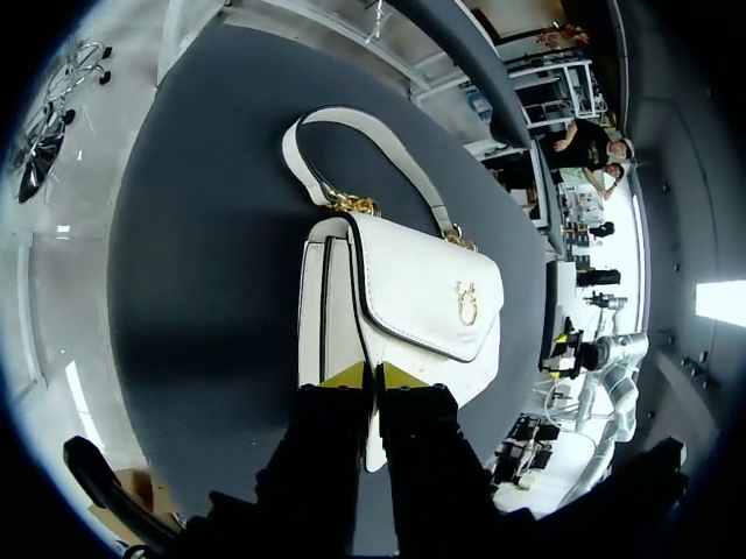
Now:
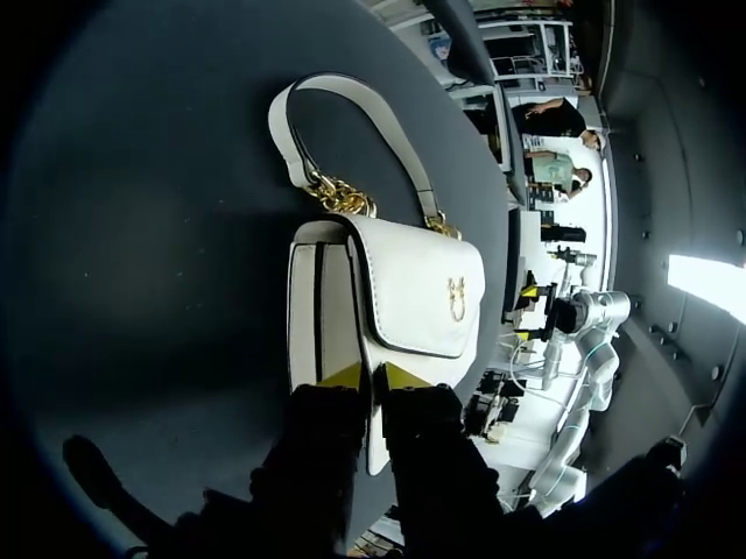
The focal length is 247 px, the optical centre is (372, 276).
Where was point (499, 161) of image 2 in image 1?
[536, 216]
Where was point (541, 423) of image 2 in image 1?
[574, 468]
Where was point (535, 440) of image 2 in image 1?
[567, 487]
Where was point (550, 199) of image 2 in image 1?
[586, 244]
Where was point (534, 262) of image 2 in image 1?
[571, 311]
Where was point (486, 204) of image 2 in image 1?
[528, 270]
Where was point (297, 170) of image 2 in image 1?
moved
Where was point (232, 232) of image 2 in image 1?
moved
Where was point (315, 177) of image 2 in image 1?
moved
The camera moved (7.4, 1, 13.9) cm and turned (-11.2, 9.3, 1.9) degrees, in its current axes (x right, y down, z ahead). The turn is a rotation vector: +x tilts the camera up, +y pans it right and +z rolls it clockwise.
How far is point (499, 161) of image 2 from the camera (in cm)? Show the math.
In image 1: (536, 216)
Lens distortion: too large to triangulate
Depth by eye ≈ 132.4 cm
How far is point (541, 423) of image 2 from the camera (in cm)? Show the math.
In image 1: (574, 468)
Lens distortion: too large to triangulate
Depth by eye ≈ 378.3 cm
